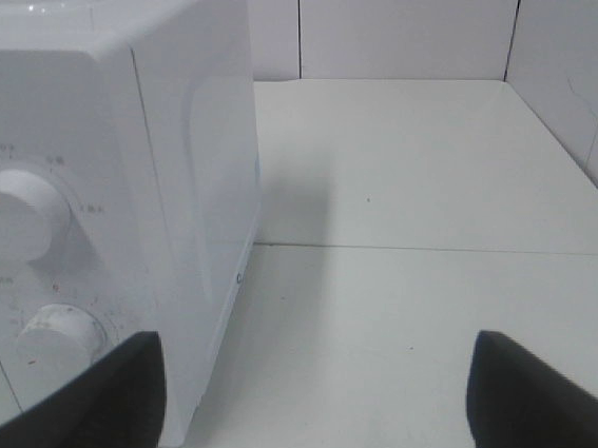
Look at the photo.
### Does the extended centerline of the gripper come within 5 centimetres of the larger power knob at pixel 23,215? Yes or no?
no

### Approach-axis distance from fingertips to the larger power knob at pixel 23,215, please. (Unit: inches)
4.1 inches forward.

